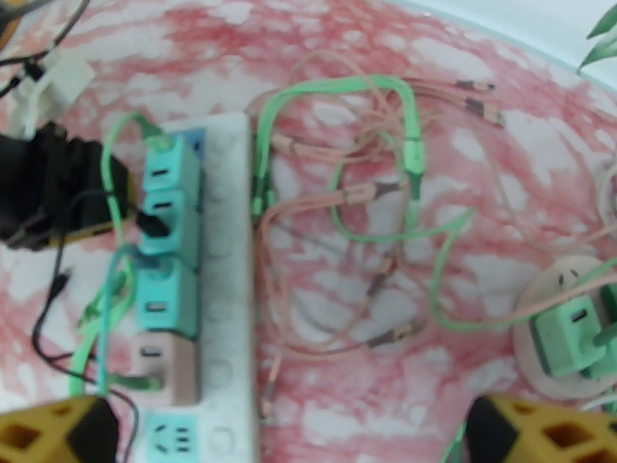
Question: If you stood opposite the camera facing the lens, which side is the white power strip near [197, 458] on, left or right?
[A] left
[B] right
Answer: B

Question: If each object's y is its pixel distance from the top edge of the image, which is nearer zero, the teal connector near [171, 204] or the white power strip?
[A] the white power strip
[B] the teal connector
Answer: B

